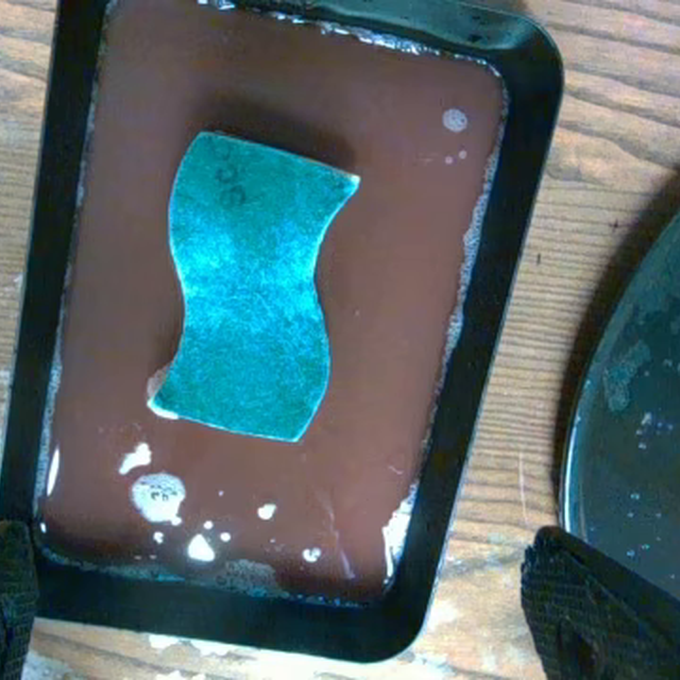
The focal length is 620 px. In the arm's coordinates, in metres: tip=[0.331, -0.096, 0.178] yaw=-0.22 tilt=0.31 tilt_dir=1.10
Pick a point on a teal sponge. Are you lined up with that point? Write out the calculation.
Teal sponge: pixel (246, 284)
Going straight down, the gripper lands at: (247, 365)
Gap right in the picture ≈ 0.000 m
Gap up in the picture ≈ 0.033 m
Picture right, in the arm's axes = (cos(yaw), sin(yaw)) = (cos(-0.22), sin(-0.22)) = (0.976, -0.218)
Picture up, in the arm's axes = (-sin(yaw), cos(yaw)) = (0.218, 0.976)
Move = gap right × picture right + gap up × picture up = 0.000 × (0.976, -0.218) + 0.033 × (0.218, 0.976) = (0.007, 0.032) m
New position = tip + move = (0.331, -0.096) + (0.007, 0.032) = (0.338, -0.064) m
Length of the move = √(0.007² + 0.032²) = 0.033 m
Lined up (within 0.02 m)? 0.033 ≥ 0.02, so no
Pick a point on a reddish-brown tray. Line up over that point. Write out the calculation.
Reddish-brown tray: pixel (50, 284)
Going straight down, the gripper lands at: (247, 365)
Gap right in the picture ≈ -0.080 m
Gap up in the picture ≈ 0.032 m
Picture right, in the arm's axes = (cos(yaw), sin(yaw)) = (cos(-0.22), sin(-0.22)) = (0.976, -0.218)
Picture up, in the arm's axes = (-sin(yaw), cos(yaw)) = (0.218, 0.976)
Move = gap right × picture right + gap up × picture up = -0.080 × (0.976, -0.218) + 0.032 × (0.218, 0.976) = (-0.071, 0.049) m
New position = tip + move = (0.331, -0.096) + (-0.071, 0.049) = (0.260, -0.047) m
Length of the move = √((-0.071)² + 0.049²) = 0.086 m
Lined up already (within 0.02 m)? 0.086 ≥ 0.02, so no
